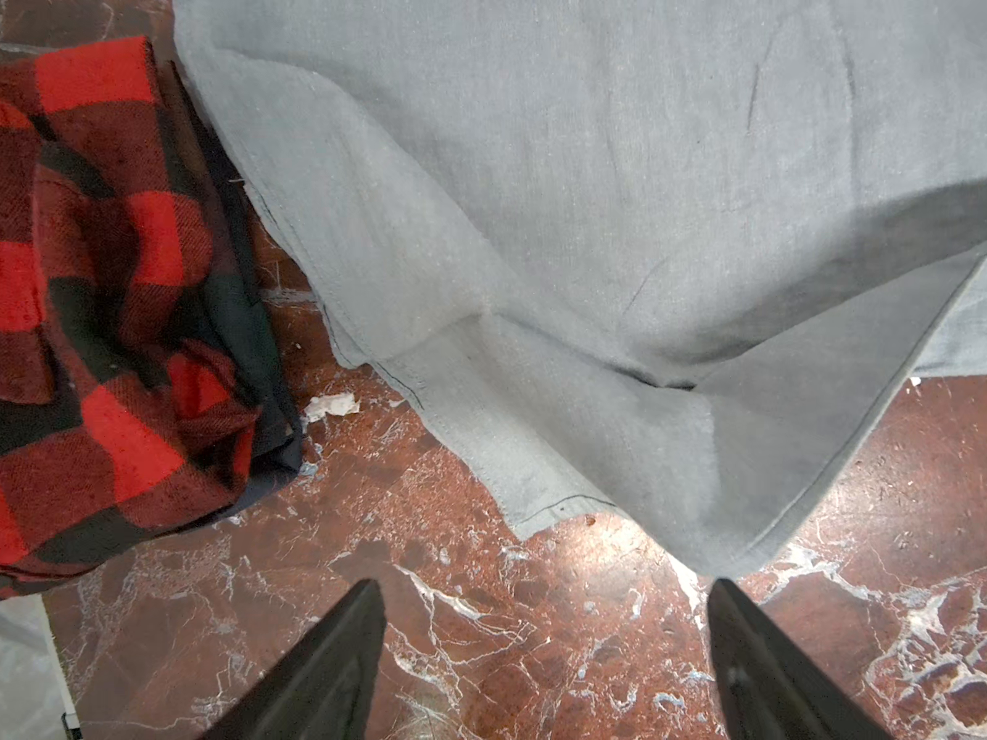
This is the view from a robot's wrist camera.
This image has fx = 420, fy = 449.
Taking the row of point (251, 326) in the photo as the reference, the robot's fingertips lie below it.
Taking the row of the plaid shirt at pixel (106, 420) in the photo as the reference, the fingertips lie below it.
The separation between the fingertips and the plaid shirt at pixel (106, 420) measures 179 mm.
